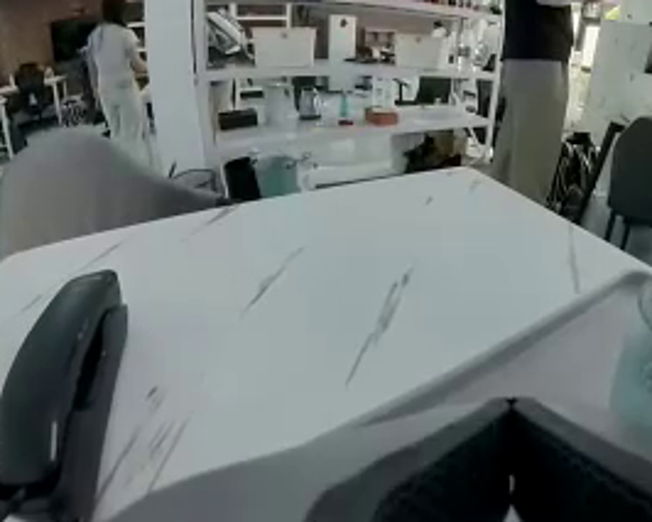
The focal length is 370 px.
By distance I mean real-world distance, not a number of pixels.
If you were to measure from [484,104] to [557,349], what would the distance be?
10.646 ft

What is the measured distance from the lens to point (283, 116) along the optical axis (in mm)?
2568

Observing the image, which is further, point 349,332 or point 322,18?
point 322,18

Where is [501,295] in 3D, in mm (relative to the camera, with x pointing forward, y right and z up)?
(319, 158, -36)

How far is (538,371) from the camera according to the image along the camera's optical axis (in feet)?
0.738

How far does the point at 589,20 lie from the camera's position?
410.3 centimetres

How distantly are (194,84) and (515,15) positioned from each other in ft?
5.332

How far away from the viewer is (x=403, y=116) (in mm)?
2612

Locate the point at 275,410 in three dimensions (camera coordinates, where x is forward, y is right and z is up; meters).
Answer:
(0.262, -0.038, -0.100)

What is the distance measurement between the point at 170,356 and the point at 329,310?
0.135 metres

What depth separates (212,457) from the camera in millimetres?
238

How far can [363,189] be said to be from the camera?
0.546m

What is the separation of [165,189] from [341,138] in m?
1.692

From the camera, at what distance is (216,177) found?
2151 millimetres

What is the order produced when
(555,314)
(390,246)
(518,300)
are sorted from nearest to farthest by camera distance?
(555,314)
(518,300)
(390,246)

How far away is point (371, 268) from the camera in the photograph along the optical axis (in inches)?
15.06

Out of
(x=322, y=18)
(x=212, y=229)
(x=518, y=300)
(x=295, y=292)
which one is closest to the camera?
(x=518, y=300)

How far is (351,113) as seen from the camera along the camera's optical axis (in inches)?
102.62

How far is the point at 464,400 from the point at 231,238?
328mm

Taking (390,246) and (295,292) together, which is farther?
(390,246)

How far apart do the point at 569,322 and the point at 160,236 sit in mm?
460

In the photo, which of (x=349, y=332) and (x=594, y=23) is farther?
(x=594, y=23)

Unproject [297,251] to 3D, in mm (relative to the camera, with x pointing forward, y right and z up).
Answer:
(426, -31, 11)
